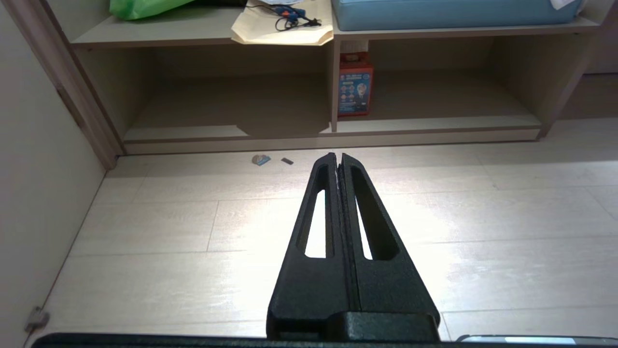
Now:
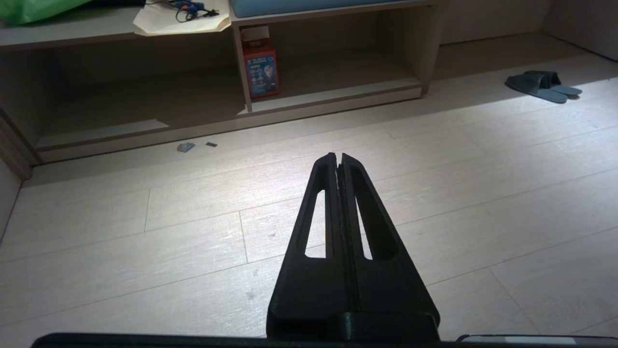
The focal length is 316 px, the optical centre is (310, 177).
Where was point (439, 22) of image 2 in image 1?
[586, 55]
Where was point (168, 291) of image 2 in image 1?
[221, 331]
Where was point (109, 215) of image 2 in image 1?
[175, 225]
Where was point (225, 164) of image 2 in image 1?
[299, 187]
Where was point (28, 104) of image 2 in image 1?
[123, 96]
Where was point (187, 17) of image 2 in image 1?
[286, 25]
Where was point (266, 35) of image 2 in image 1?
[365, 48]
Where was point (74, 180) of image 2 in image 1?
[150, 178]
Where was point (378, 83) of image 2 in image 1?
[486, 117]
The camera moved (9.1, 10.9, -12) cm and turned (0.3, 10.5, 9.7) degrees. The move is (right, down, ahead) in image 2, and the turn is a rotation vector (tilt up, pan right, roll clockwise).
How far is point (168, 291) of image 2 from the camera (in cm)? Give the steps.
In image 1: (221, 331)
Lens distortion: small
Without the rotation = (221, 331) rotated by (-0.3, -10.5, -9.7) degrees = (185, 362)
Shift in y = 362 - 291 = 71 px
Pixels from centre = 362 - 177 = 185 px
Depth = (focal length · move down - pixels from centre · move ahead) / shift = (316 · 10.9 - 185 · (-12)) / 71 = (3444.4 - (-2220)) / 71 = 5664.4 / 71 = 79.8 cm
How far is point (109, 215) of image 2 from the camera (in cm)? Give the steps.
In image 1: (175, 225)
Lens distortion: small
Without the rotation = (175, 225) rotated by (-0.3, -10.5, -9.7) degrees = (112, 261)
Shift in y = 261 - 215 = 46 px
Pixels from centre = 261 - 177 = 84 px
Depth = (focal length · move down - pixels from centre · move ahead) / shift = (316 · 10.9 - 84 · (-12)) / 46 = (3444.4 - (-1008)) / 46 = 4452.4 / 46 = 96.8 cm
